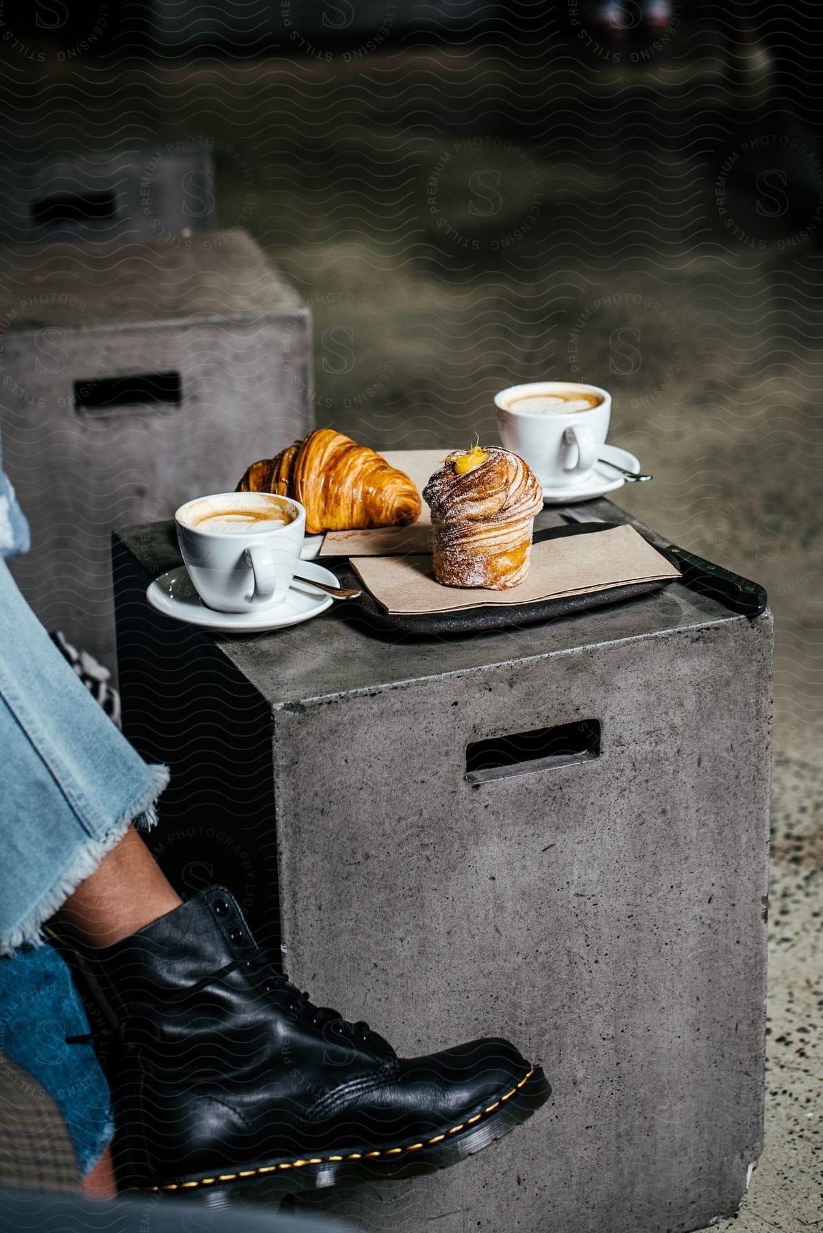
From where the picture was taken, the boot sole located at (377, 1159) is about 1.36 m away.
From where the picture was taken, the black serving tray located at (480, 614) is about 1.38 m away.
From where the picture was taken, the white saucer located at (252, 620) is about 1.38 m away.
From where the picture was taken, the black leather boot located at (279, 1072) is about 1.35 m away.
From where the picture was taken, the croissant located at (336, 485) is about 1.52 m away.
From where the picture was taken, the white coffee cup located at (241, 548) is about 1.36 m away.
